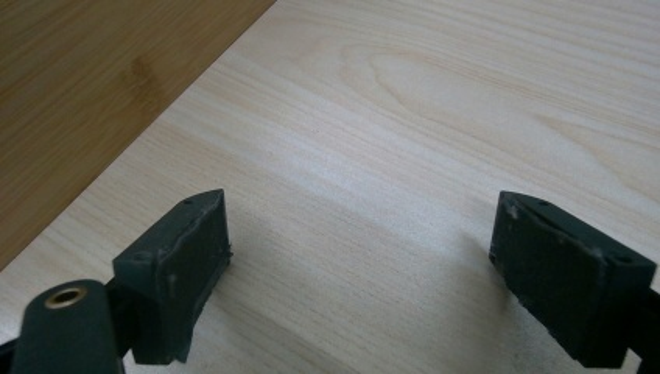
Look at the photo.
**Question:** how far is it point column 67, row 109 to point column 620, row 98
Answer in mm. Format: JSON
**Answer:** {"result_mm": 196}

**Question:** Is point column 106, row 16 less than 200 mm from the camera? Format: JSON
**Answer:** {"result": true}

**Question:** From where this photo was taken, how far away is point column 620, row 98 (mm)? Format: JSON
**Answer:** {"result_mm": 133}

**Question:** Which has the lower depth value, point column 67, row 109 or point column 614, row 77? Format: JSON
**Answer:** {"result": "point column 67, row 109"}

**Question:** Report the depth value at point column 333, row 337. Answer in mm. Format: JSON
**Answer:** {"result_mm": 92}

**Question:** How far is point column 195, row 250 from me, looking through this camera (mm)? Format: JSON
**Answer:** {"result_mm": 71}

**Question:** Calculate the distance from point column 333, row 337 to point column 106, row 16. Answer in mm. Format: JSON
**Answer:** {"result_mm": 112}

